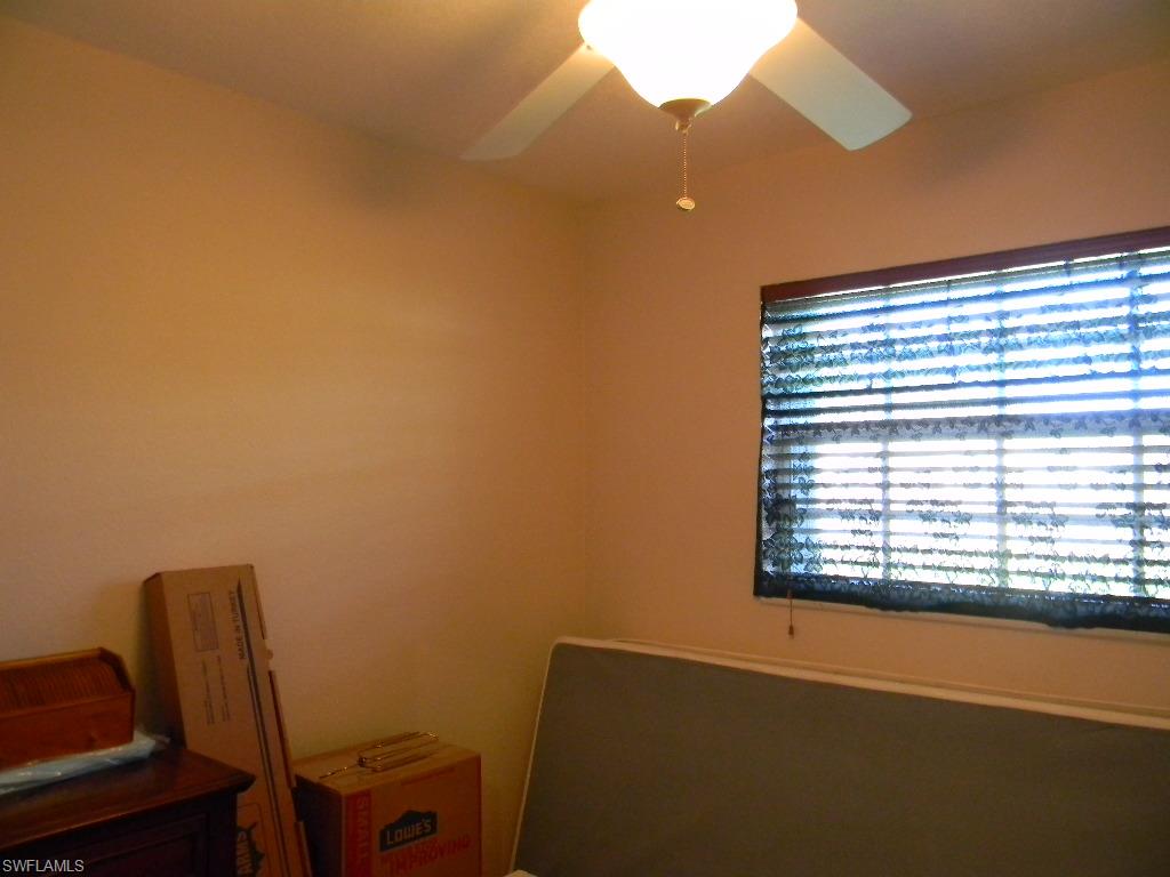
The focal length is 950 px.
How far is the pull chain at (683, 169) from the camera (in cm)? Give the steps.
Edge pixels: (685, 123), (685, 211)
Actual size ≈ 12.7 cm
Size in the image = 211 − 123 = 88 px
Distance from the camera = focal length × actual size ÷ size in the image = 950 × 12.7 ÷ 88 = 137.1 cm
